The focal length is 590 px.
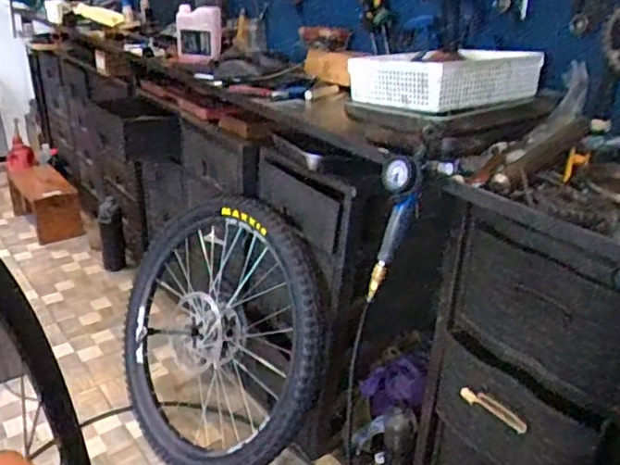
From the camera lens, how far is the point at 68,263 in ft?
8.06

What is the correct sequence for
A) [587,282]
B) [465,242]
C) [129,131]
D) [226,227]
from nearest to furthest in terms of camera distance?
[587,282] → [465,242] → [226,227] → [129,131]

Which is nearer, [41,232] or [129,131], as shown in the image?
[129,131]

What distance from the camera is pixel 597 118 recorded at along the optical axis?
1.16 m

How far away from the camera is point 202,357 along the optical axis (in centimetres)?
141.1

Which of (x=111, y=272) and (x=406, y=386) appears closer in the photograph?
(x=406, y=386)

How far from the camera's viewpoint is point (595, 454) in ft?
2.78

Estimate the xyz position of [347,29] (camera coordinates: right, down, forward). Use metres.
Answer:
(0.100, -0.544, 1.570)

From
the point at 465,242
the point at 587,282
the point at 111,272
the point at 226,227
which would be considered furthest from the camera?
the point at 111,272

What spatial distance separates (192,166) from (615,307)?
1262 mm

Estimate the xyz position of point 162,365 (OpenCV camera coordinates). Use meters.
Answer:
(-0.461, 0.415, 1.829)

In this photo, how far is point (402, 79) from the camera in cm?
105.3

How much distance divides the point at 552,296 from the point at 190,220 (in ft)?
3.31

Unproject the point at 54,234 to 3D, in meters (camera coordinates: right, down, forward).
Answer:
(-1.098, 0.010, 2.514)

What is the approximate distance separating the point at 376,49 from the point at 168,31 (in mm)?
804

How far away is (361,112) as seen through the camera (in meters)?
1.18

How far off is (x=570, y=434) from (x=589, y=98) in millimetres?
665

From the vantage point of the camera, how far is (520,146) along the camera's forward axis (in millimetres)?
1075

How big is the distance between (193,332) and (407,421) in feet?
1.80

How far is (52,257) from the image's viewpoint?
2.47 m

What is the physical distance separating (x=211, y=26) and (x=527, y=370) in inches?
51.18

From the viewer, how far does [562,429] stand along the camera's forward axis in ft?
2.86

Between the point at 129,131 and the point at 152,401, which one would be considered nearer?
the point at 152,401
